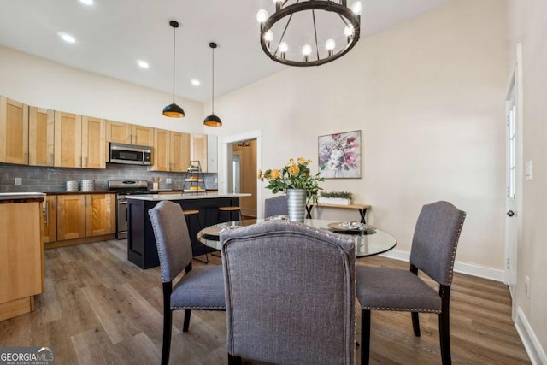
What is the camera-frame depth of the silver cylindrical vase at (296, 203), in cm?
182.3
